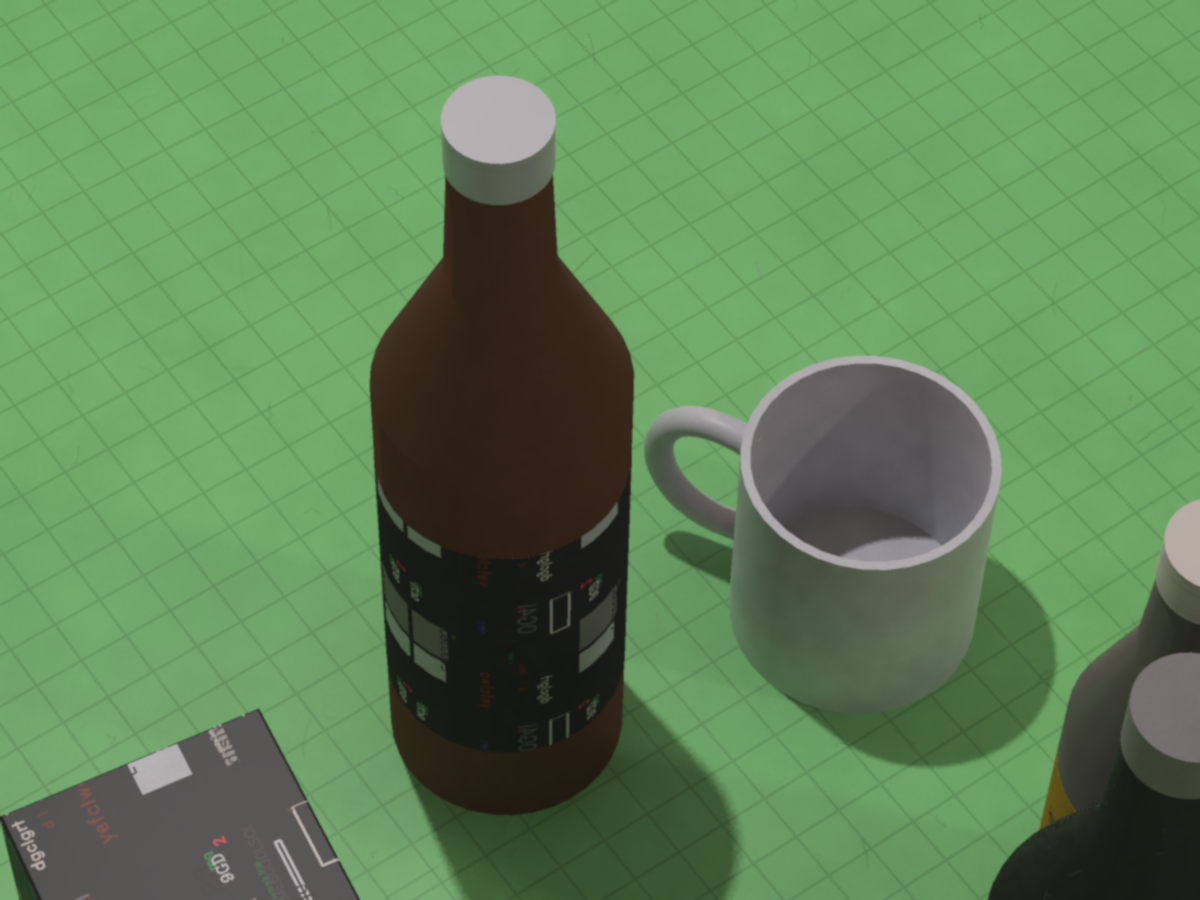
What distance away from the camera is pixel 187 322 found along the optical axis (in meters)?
1.304

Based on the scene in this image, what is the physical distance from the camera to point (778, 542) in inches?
45.49

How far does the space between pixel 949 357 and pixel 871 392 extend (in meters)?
0.103

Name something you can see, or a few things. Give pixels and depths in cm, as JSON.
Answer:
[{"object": "bottle", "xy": [503, 483], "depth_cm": 103.9}]

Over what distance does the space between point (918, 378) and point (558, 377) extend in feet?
0.654

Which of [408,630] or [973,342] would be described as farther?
[973,342]

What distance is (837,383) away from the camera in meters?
1.198

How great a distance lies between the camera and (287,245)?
132.4 cm

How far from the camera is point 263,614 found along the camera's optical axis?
1235 mm

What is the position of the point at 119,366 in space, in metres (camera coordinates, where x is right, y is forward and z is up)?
(-0.168, 1.293, 0.029)

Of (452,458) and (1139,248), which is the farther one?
(1139,248)

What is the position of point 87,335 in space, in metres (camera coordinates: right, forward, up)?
(-0.180, 1.300, 0.040)

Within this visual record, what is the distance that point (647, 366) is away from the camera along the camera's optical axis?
4.251 ft

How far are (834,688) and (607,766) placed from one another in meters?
0.078

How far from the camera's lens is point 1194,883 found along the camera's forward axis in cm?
90.9

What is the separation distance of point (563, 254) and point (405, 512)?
0.271 m

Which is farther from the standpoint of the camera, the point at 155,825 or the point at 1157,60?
the point at 1157,60

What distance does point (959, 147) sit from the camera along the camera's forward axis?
53.33 inches
